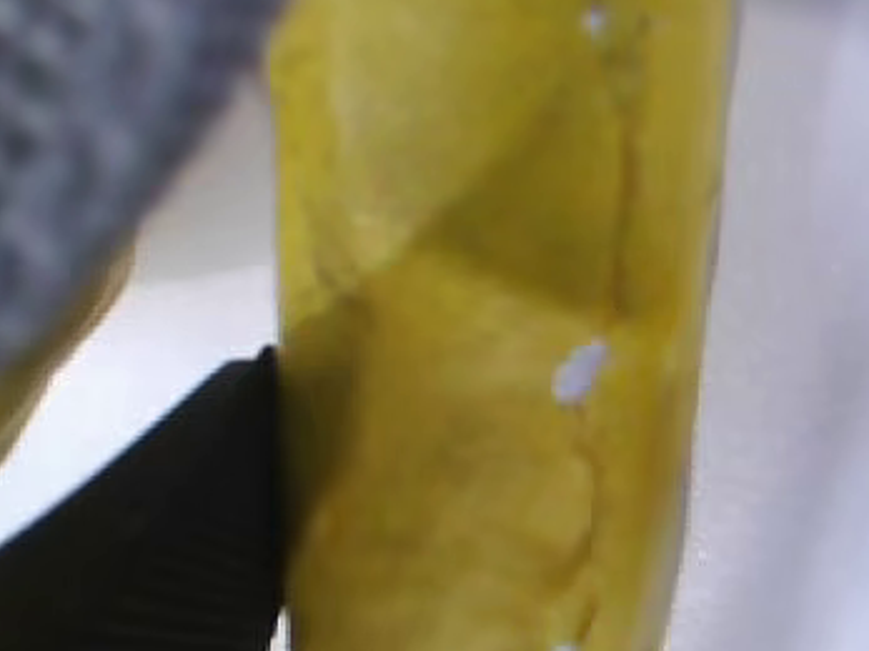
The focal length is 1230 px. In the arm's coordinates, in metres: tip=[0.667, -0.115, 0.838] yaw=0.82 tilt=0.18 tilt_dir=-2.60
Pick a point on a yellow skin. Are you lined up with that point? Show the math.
Yellow skin: at (504, 48)
Where the gripper would land: (584, 437)
Error right in the image ≈ -0.005 m
Error up in the image ≈ 0.043 m
Image right, in the arm's axes = (cos(yaw), sin(yaw)) = (cos(0.82), sin(0.82)) = (0.682, 0.731)
Image up, in the arm's axes = (-sin(yaw), cos(yaw)) = (-0.731, 0.682)
Move = error right * image right + error up * image up = -0.005 * (0.682, 0.731) + 0.043 * (-0.731, 0.682) = (-0.035, 0.026) m
New position = tip + move = (0.667, -0.115) + (-0.035, 0.026) = (0.632, -0.089) m
Distance to move = sqrt((-0.035)^2 + 0.026^2) = 0.044 m
Lined up (within 0.02 m)? 0.044 >= 0.02, so no
